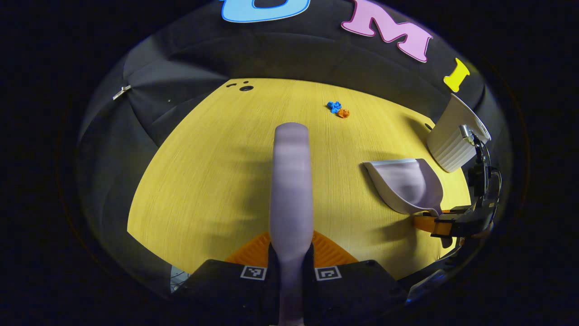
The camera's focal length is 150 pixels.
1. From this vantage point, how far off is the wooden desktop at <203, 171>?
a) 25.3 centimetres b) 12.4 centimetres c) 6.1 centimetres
a
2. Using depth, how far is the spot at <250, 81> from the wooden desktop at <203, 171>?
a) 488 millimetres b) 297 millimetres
a
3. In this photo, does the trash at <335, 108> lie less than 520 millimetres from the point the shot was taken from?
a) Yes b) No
a
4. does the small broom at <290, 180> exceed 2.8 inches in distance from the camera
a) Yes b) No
a
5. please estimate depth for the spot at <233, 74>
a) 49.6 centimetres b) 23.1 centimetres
a
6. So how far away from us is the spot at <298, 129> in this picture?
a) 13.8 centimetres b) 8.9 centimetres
a
